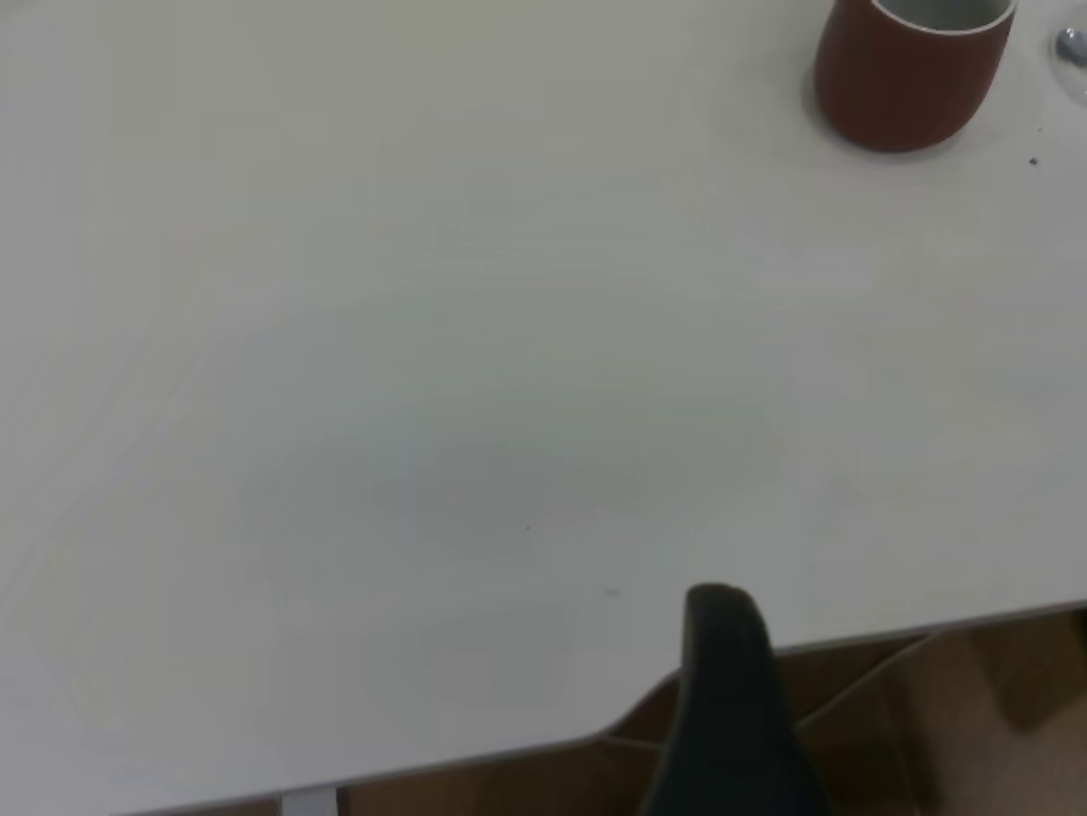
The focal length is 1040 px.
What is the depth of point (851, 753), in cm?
120.0
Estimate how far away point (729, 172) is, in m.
0.56
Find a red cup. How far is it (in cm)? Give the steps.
Pixel: (909, 77)
Edge pixels: (812, 77), (994, 77)
Size in the image = 994 - 812 = 182 px
Physical size: about 9.1 cm
Distance = focal length * physical size / size in the image = 1040 * 9.1 / 182 = 52.0 cm
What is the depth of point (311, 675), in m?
0.45
